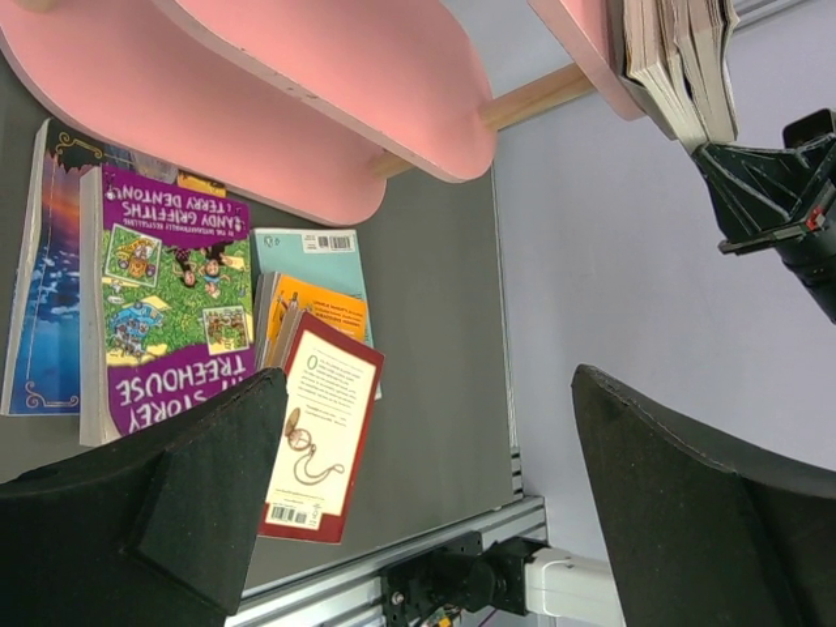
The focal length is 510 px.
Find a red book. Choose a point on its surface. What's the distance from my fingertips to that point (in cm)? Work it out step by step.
Where the fingertips would meet: pixel (427, 380), depth ≈ 14.9 cm
Red book: pixel (332, 371), depth ≈ 50.4 cm
Forward = object depth - fingertip depth = 50.4 - 14.9 = 35.5 cm
Right of the fingertips ≈ -9.2 cm
Down from the fingertips ≈ 3.7 cm
Straight-line distance = sqrt(forward^2 + right^2 + down^2) = sqrt(35.5^2 + (-9.2)^2 + 3.7^2) = 36.9 cm
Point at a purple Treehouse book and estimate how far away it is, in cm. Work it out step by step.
Location: (173, 301)
Edges: (93, 303), (251, 297)
Size in the image = sqrt((251 - 93)^2 + (303 - 297)^2) = 158 px
True size ≈ 12.6 cm
Distance from the camera = focal length * true size / size in the image = 510 * 12.6 / 158 = 40.7 cm
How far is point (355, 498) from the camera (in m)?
0.576
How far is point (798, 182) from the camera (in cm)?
37.7
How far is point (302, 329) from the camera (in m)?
0.471
